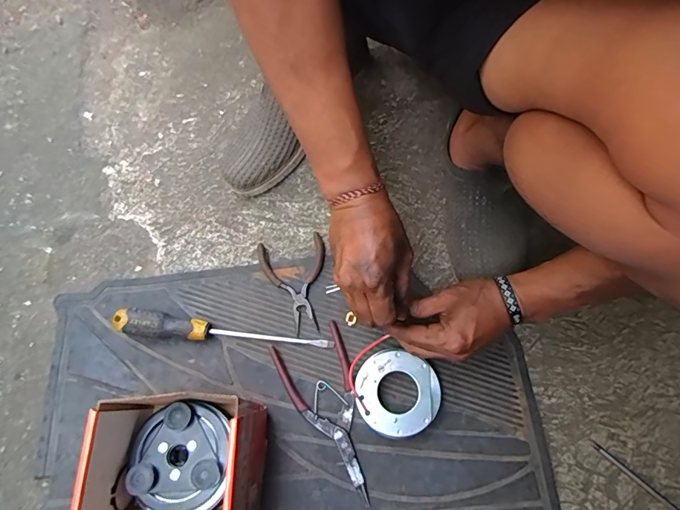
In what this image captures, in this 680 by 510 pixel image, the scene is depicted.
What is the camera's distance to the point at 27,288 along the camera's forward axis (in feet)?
1.83

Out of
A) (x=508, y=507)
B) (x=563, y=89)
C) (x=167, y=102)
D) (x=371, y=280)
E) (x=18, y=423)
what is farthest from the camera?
(x=167, y=102)

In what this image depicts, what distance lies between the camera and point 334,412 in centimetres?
47.7

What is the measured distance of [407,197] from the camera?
1.837 feet

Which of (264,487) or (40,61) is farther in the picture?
(40,61)

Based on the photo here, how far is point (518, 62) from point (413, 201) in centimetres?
30.2

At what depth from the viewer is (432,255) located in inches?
21.21

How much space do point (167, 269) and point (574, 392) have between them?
20.59 inches

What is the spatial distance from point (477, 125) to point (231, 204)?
0.33 meters

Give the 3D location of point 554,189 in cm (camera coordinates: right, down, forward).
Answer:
(11.7, -3.6, 23.2)

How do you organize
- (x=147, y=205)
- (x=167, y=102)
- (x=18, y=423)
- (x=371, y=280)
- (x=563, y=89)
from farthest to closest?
(x=167, y=102) > (x=147, y=205) > (x=18, y=423) > (x=371, y=280) > (x=563, y=89)

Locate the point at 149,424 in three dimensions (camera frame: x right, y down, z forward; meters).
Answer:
(-0.201, 0.178, 0.446)

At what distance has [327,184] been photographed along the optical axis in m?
0.38

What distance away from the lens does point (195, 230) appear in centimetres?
57.6

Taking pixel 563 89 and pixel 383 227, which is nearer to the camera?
pixel 563 89

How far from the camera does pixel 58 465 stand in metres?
0.47

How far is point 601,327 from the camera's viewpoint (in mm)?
511

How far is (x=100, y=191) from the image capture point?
2.016 feet

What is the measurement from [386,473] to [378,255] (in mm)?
260

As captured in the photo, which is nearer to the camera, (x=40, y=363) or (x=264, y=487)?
(x=264, y=487)

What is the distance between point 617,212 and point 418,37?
0.965 ft

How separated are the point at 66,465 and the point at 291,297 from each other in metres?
0.31

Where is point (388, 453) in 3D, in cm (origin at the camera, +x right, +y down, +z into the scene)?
(5.4, 22.0, 46.7)
